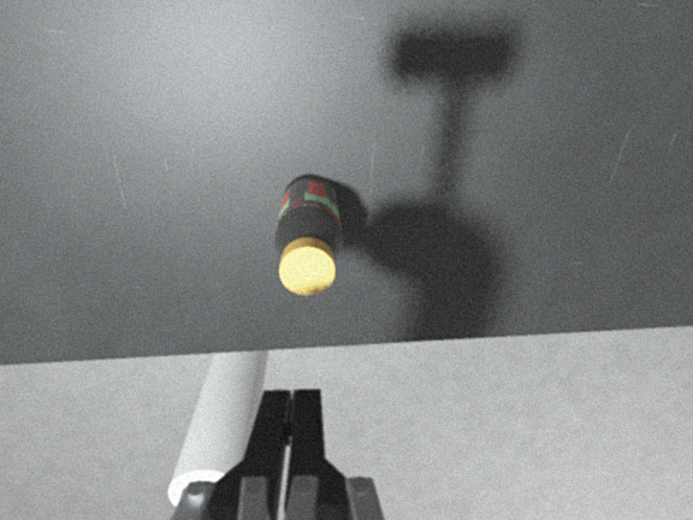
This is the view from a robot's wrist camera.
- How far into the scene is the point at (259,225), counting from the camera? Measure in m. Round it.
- approximately 0.33 m
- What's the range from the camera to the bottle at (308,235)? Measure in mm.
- approximately 227 mm
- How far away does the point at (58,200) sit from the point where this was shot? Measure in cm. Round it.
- approximately 31 cm
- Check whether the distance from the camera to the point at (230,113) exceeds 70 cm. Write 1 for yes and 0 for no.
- 0
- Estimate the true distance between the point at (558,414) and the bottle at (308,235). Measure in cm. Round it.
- approximately 157 cm
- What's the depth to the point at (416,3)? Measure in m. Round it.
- approximately 0.27 m
